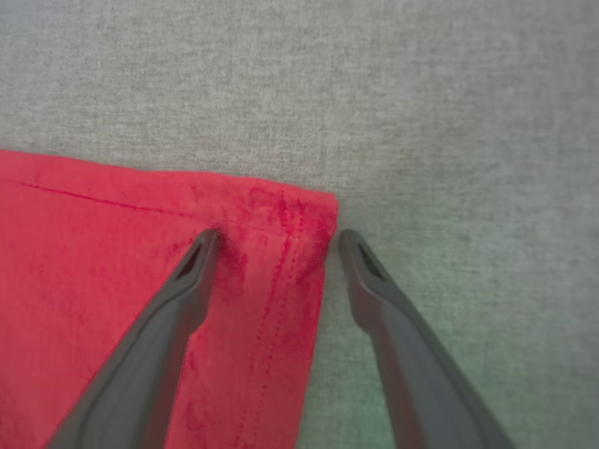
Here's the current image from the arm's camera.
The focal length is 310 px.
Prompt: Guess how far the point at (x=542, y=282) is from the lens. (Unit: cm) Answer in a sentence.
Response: It's roughly 9.7 cm from the lens.

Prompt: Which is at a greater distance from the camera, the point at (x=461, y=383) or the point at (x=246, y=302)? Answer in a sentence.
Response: That's the point at (x=246, y=302).

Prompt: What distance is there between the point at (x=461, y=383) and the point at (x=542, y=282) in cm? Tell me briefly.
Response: Somewhere around 5.6 cm.

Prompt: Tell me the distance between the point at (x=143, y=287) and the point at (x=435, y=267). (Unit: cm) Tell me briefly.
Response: approx 9.7 cm

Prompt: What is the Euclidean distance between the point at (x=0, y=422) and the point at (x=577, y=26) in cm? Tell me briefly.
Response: Somewhere around 25.1 cm.

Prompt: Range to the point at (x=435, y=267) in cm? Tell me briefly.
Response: 9.9 cm, roughly.

